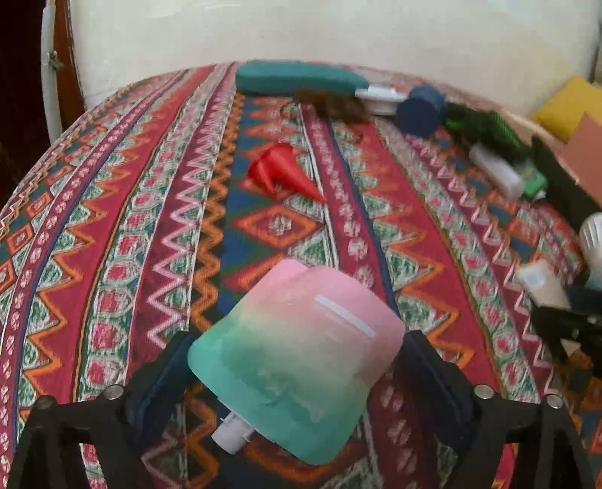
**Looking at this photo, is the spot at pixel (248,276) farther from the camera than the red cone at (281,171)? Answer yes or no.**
no

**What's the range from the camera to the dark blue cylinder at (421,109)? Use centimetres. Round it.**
21 centimetres

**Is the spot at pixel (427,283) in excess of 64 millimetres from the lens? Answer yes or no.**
yes

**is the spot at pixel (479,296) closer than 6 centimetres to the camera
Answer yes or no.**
no

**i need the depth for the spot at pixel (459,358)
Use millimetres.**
96 millimetres

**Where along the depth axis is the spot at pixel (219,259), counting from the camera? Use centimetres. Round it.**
12 centimetres

